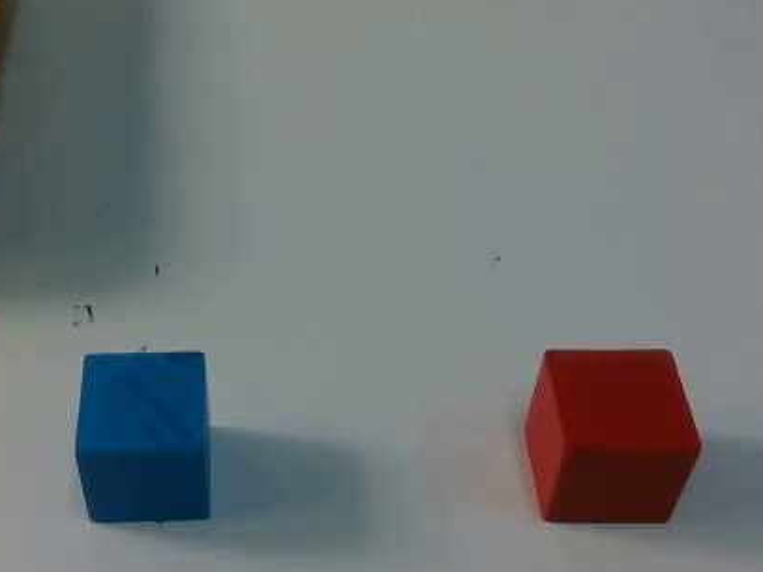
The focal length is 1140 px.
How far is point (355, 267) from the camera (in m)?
0.556
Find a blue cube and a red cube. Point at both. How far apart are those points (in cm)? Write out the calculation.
Blue cube: at (145, 434), depth ≈ 42.9 cm
Red cube: at (612, 434), depth ≈ 42.0 cm
Difference across the image ≈ 17.1 cm
Depth difference = 42.9 − 42.0 = 0.9 cm
Total distance = √(difference across the image² + depth difference²) = √(17.1² + 0.9²) = 17.1 cm
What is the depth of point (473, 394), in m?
0.501
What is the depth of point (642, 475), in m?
0.429
